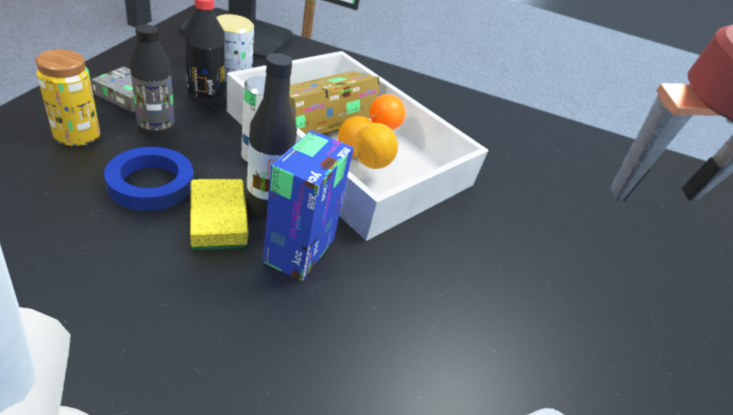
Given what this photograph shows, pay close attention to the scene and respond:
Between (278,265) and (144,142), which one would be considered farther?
(144,142)

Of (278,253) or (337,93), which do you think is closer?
(278,253)

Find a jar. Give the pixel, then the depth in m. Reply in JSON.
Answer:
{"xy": [68, 97], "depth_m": 0.669}

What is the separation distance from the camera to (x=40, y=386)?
30.4 centimetres

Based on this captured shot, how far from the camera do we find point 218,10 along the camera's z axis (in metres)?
1.178

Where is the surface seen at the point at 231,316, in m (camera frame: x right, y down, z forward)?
(-0.157, 0.126, 0.561)

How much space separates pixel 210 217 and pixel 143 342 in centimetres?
17.5

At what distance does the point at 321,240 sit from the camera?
2.058 feet

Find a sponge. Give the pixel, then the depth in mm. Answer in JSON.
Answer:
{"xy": [218, 215], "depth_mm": 635}

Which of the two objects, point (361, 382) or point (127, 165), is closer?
point (361, 382)

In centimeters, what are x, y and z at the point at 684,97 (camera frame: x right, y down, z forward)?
(18.7, -6.5, 28.5)

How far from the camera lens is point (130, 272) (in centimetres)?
57.9

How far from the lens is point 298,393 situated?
509 mm

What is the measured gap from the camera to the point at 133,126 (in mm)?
790

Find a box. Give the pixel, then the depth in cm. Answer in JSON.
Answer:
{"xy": [332, 101], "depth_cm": 82.8}

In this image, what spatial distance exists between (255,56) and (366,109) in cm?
32.9

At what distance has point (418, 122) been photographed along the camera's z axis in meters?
0.887

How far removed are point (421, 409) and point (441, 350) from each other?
0.082 meters

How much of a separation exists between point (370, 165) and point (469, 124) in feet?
1.175

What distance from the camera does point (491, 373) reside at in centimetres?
57.3
